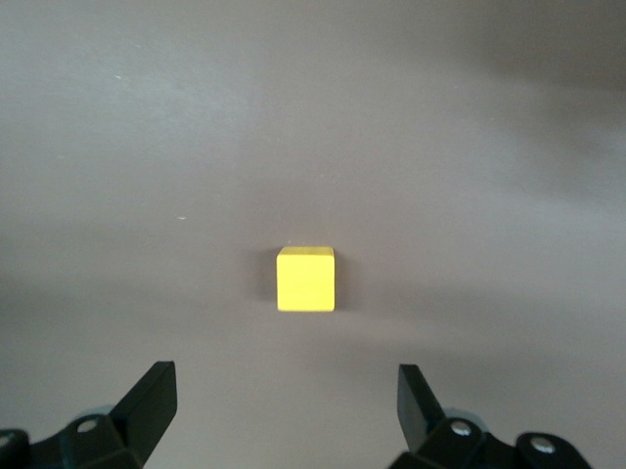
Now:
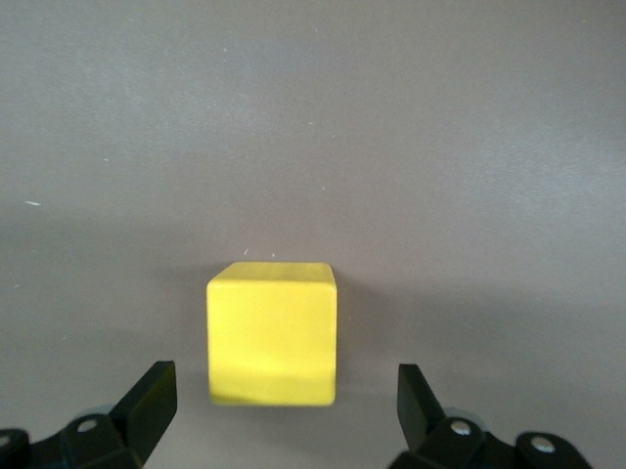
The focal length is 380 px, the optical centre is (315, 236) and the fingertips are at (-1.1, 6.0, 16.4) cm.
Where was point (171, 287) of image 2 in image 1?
[250, 261]
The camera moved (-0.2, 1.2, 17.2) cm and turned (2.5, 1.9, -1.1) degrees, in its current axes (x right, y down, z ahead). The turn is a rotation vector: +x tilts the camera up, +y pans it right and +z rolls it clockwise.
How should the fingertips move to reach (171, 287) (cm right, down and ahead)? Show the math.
Same point in image 1: (250, 261)
Lens distortion: small
With the camera's turn undone = (250, 261) rotated by (-2.5, -1.9, 1.1) degrees = (236, 277)
Shift in x = 236 - 171 = 65 px
Pixels from centre = 236 - 315 = -79 px
Depth = (focal length * move right - pixels from centre * move ahead) / shift = (380 * (-0.2) - (-79) * 17.2) / 65 = (-76 - (-1358.8)) / 65 = 1282.8 / 65 = 19.7 cm
Right of the camera = (x - centre x) * depth / focal length = (171 - 315) * 19.7 / 380 = -7.5 cm
Down from the camera = (y - centre y) * depth / focal length = (287 - 236) * 19.7 / 380 = 2.6 cm
From the fingertips = (right, down, depth) - fingertips = (-7.5, 2.6, 19.7) - (-1.1, 6.0, 16.4) = (-6.4, -3.4, 3.3) cm
Between the fingers? no
